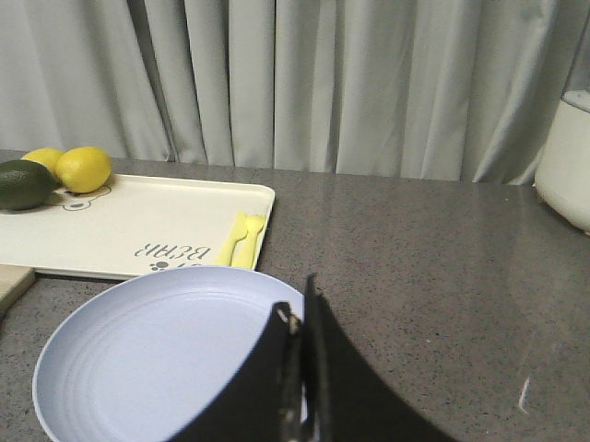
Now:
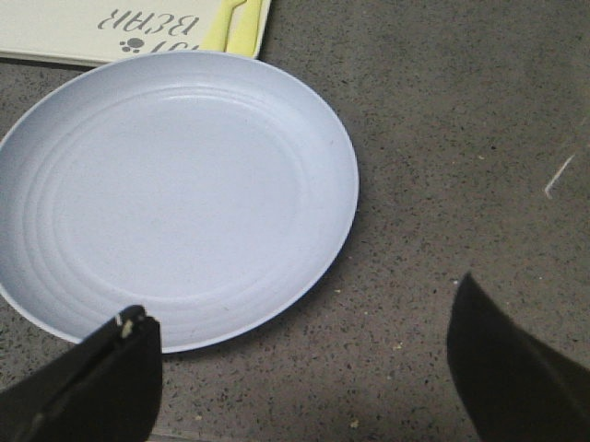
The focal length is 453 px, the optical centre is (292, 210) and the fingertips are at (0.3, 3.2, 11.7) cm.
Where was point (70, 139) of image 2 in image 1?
[106, 329]
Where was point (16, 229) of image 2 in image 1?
[57, 396]
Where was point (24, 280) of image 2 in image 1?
[62, 430]
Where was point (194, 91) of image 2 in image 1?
[204, 294]
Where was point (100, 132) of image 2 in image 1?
[129, 324]
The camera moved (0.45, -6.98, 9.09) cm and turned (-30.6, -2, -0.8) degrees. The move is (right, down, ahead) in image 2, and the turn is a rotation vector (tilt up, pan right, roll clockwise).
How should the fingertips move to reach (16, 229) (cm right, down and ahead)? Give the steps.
In image 1: (57, 396)
Lens distortion: small
Corrected for the turn = (57, 396) rotated by (30.6, 2, 0.8) degrees = (90, 140)
Shift in y = 140 - 229 = -89 px
Pixels from centre = 140 - 210 = -70 px
Depth = (focal length * move down - pixels from centre * move ahead) / shift = (453 * (-6.98) - (-70) * 9.09) / (-89) = (-3161.94 - (-636.3)) / (-89) = -2525.64 / (-89) = 28.4 cm
Right of the camera ≈ -17.1 cm
Down from the camera ≈ 1.2 cm
Offset = (right, down, depth) - fingertips = (-17.1, 1.2, 28.4) - (0.3, 3.2, 11.7) = (-17.4, -2.0, 16.7) cm
Between the fingers? no
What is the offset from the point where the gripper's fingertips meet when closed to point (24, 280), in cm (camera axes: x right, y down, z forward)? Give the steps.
In image 1: (62, 430)
Lens distortion: small
Corrected for the turn = (62, 430) rotated by (30.6, 2, 0.8) degrees = (101, 169)
Shift in y = 169 - 280 = -111 px
Pixels from centre = 169 - 210 = -41 px
Depth = (focal length * move down - pixels from centre * move ahead) / shift = (453 * (-6.98) - (-41) * 9.09) / (-111) = (-3161.94 - (-372.69)) / (-111) = -2789.25 / (-111) = 25.1 cm
Right of the camera ≈ -14.7 cm
Down from the camera ≈ 3.8 cm
Offset = (right, down, depth) - fingertips = (-14.7, 3.8, 25.1) - (0.3, 3.2, 11.7) = (-15.0, 0.6, 13.4) cm
Between the fingers? no
